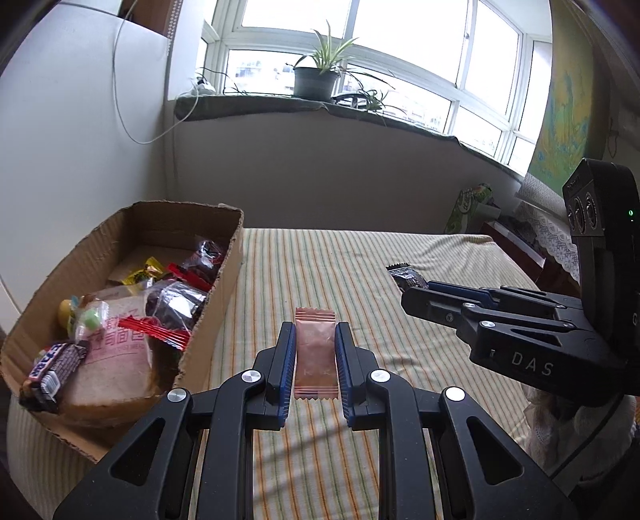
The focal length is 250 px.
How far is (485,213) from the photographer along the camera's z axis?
83.7 centimetres

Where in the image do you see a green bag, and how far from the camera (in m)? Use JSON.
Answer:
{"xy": [468, 208], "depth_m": 0.860}

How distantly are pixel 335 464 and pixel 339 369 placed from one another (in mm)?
98

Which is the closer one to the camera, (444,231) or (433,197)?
(433,197)

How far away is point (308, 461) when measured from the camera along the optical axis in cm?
12.8

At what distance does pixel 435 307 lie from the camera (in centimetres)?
13.4

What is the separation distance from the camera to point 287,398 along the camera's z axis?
7.6 centimetres

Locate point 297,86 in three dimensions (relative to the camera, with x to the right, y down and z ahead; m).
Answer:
(-0.056, -0.576, 0.637)

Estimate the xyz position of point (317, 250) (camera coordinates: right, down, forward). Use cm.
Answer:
(0.2, -2.0, 32.8)

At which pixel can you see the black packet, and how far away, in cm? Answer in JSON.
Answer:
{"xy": [406, 276], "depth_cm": 17.7}

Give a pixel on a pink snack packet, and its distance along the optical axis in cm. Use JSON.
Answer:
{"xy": [315, 352], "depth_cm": 11.7}

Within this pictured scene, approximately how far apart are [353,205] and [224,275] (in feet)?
2.31

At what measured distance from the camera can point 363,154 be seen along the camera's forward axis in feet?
2.36

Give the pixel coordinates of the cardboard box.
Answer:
(226, 288)

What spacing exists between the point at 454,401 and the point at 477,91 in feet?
7.15

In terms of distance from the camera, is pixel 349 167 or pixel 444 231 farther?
pixel 444 231

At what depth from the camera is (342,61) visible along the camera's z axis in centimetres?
107.8

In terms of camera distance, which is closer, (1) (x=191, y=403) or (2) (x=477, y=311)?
(1) (x=191, y=403)

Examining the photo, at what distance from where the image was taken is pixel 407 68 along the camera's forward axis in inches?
44.24

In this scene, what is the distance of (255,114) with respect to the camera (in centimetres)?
58.7

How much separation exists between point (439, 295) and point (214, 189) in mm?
729
